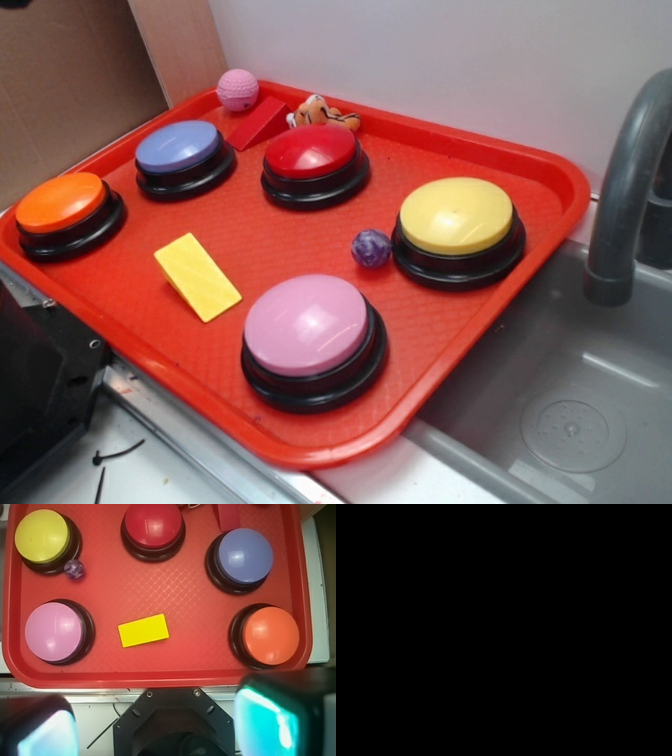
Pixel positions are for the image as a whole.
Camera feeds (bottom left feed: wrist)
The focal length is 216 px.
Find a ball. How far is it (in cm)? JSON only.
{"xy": [75, 569], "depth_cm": 25.9}
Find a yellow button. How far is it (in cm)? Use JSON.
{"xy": [41, 536], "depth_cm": 25.1}
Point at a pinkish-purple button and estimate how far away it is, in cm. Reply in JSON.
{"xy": [55, 632], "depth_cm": 24.9}
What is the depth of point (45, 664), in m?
0.280
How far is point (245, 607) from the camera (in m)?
0.281
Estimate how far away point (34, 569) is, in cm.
27.3
